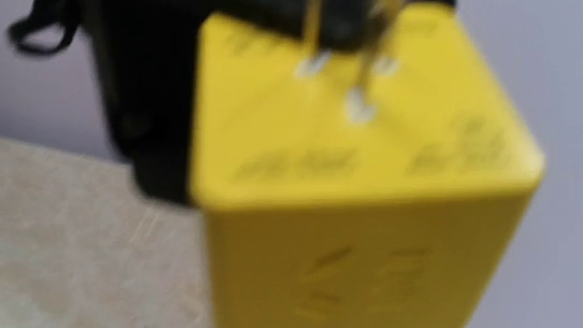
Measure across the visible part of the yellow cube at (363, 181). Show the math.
True size ≈ 6.0 cm
Endpoints: (193, 192), (542, 171)
Size in pixels = √((542 - 193)² + (192 - 171)²) = 350 px
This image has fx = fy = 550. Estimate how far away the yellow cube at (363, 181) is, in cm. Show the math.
Depth = focal length × true size / size in pixels = 550 × 6.0 / 350 = 9.4 cm
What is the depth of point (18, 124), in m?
0.813
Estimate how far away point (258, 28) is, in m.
0.121
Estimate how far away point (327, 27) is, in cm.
11.3
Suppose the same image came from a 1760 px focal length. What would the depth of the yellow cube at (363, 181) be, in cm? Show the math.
Depth = focal length × true size / size in pixels = 1760 × 6.0 / 350 = 30.2 cm
